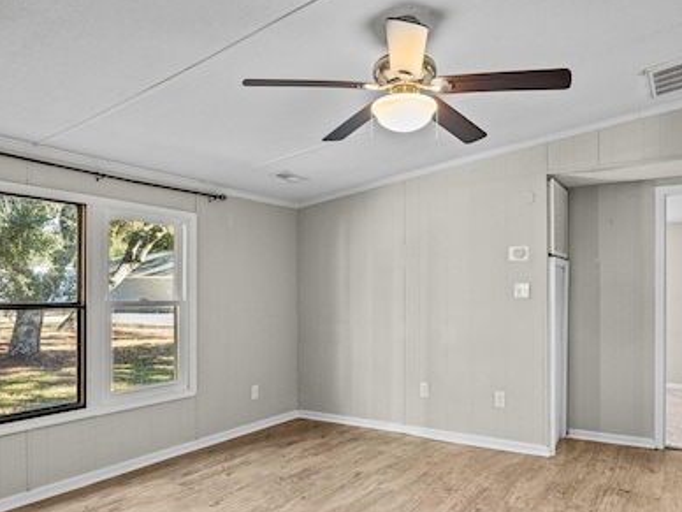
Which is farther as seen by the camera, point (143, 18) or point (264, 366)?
point (264, 366)

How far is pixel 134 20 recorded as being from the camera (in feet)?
7.62

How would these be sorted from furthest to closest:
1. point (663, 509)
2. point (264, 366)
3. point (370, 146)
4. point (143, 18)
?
1. point (264, 366)
2. point (370, 146)
3. point (663, 509)
4. point (143, 18)

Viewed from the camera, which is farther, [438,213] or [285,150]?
[438,213]

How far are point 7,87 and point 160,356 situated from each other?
2401mm

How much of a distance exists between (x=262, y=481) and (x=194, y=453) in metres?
1.02

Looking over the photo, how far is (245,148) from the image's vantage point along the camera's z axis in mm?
4080

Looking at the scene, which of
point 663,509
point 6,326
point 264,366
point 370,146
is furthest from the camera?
point 264,366

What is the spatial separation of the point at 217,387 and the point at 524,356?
2.77 meters

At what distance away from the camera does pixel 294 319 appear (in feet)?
19.4

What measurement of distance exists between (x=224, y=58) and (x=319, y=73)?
1.60 ft

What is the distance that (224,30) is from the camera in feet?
8.02

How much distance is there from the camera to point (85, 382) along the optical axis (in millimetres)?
4019

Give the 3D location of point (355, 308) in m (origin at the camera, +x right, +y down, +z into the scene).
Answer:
(0.17, 0.55, 5.50)

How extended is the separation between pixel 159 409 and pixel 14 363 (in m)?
1.16

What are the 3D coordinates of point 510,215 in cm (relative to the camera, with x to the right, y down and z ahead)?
(147, -34, 454)

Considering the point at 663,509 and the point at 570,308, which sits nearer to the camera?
the point at 663,509

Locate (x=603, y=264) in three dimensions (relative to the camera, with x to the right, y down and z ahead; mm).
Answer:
(2366, 82, 4649)

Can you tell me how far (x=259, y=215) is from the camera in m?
5.55

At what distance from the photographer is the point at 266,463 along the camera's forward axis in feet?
13.9

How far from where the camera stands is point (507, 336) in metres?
4.48

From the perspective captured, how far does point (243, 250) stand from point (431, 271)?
1844 millimetres

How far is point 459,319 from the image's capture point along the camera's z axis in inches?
188
